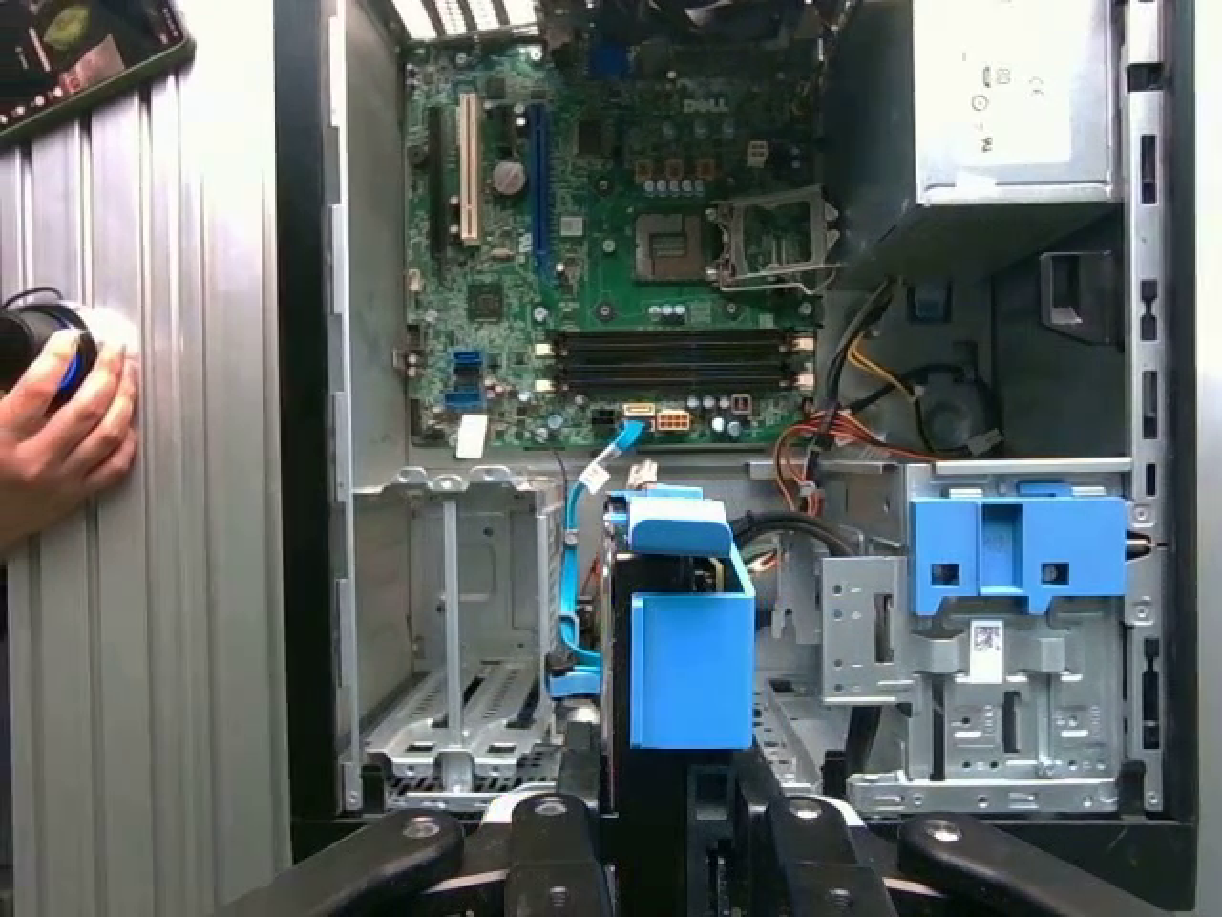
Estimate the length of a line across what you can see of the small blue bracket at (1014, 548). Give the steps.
Physical size ≈ 8.3 cm
Edges: (911, 550), (1125, 546)
Size in the image = √((1125 − 911)² + (550 − 546)²) = 214 px
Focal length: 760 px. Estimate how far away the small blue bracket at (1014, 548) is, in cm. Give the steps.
Distance = focal length × physical size ÷ size in the image = 760 × 8.3 ÷ 214 = 29.5 cm
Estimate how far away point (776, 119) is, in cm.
44.2
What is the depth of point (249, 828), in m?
0.48
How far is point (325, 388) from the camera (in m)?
0.30
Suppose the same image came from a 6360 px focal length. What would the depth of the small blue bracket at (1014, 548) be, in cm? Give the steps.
Distance = focal length × physical size ÷ size in the image = 6360 × 8.3 ÷ 214 = 246.7 cm
